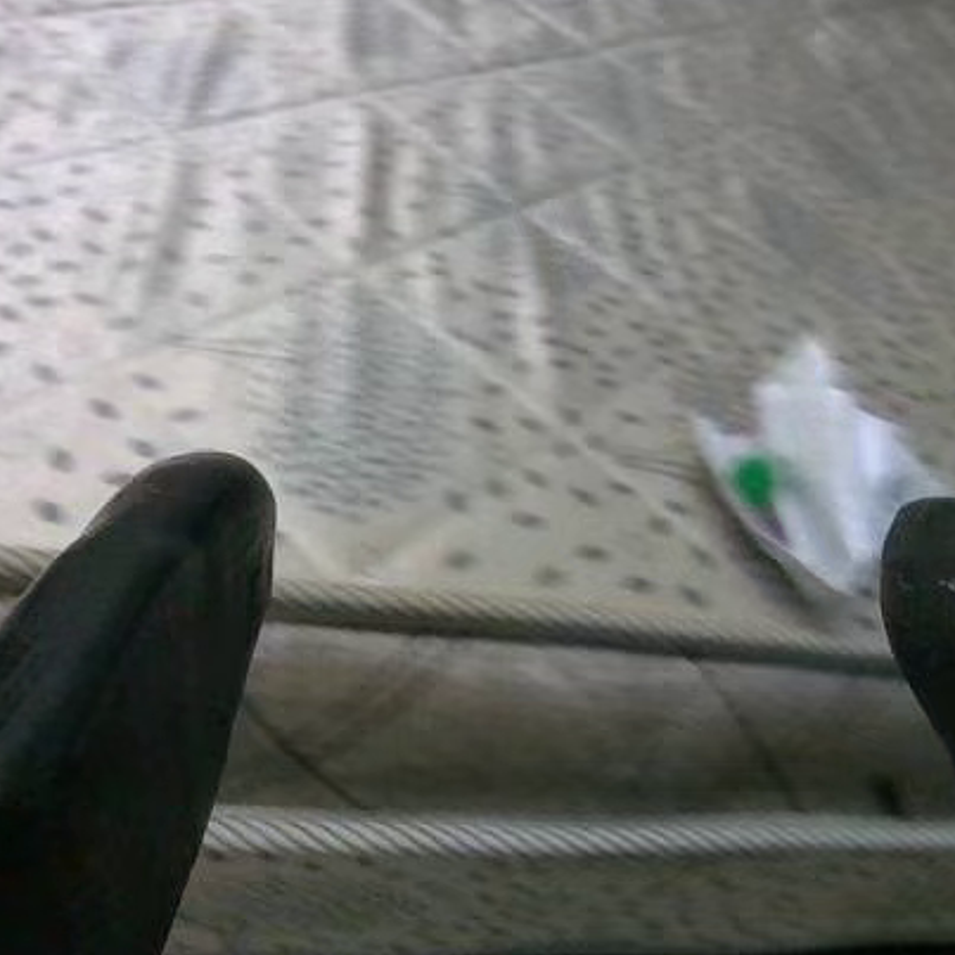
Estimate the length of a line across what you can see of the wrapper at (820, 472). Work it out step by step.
Actual size ≈ 5.8 cm
Opposite edges: (750, 539), (879, 417)
Size in the image = √((879 − 750)² + (539 − 417)²) = 178 px
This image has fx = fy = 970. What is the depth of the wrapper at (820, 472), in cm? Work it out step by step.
Depth = focal length × actual size ÷ size in the image = 970 × 5.8 ÷ 178 = 31.6 cm
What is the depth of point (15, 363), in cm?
28.2
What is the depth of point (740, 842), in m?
0.322
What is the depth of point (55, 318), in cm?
29.9
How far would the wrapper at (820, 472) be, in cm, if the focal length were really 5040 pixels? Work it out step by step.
Depth = focal length × actual size ÷ size in the image = 5040 × 5.8 ÷ 178 = 164.2 cm
